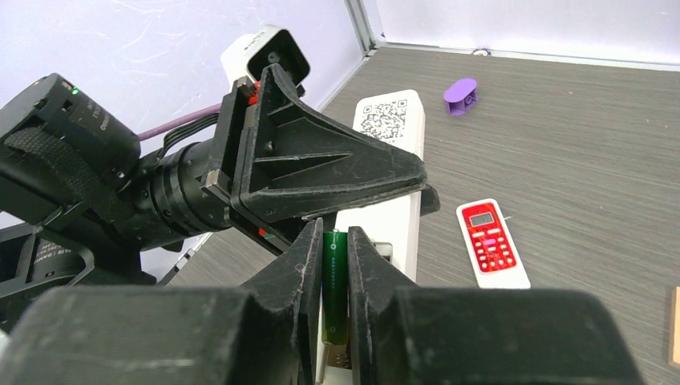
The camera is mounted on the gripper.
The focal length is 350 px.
* **claw tip to the green battery distance:** 27 mm
